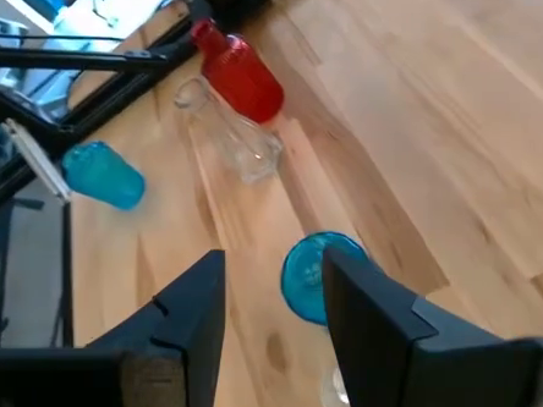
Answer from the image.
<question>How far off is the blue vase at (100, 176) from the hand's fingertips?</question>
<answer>41.1 cm</answer>
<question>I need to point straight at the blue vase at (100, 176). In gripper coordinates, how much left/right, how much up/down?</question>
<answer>17.6 cm to the left, 8.8 cm down</answer>
